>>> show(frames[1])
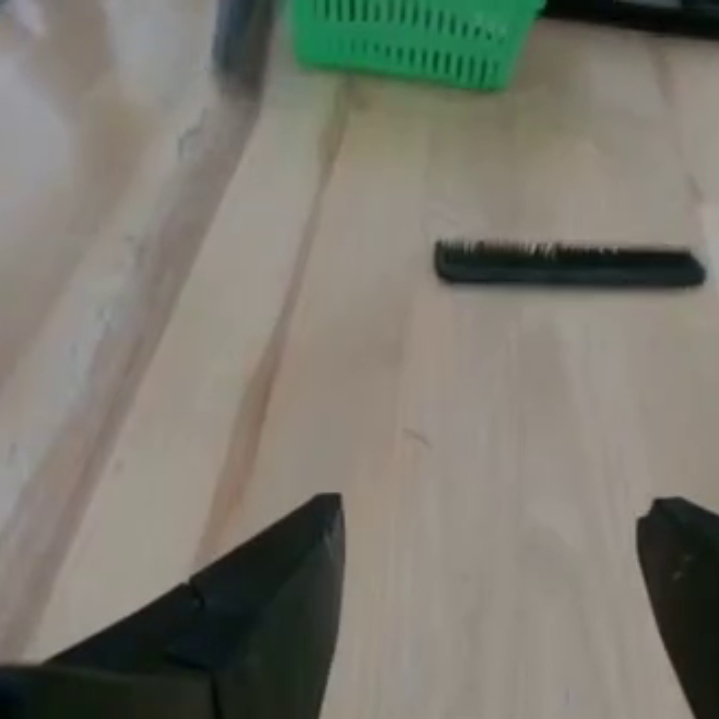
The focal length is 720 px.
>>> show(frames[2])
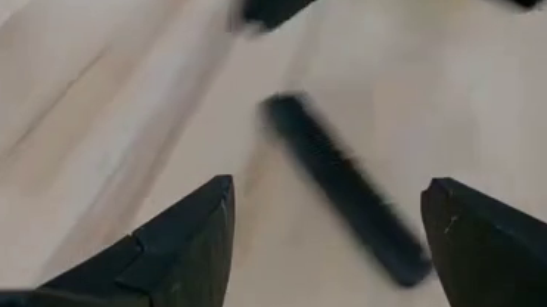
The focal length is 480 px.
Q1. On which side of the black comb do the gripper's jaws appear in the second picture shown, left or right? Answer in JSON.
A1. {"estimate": "left"}

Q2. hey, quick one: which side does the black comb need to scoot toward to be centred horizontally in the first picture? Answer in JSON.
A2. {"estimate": "left"}

